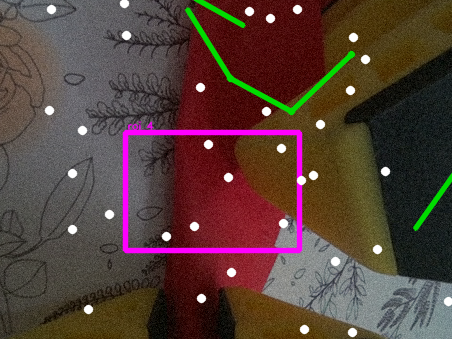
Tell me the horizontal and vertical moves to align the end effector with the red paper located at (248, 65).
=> Centering the claw on the red paper located at (248, 65) means moving it 1.5 centimetres to the right and 5.3 centimetres up.
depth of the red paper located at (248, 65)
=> Along the camera's viewing axis, the red paper located at (248, 65) is 10.1 centimetres out.
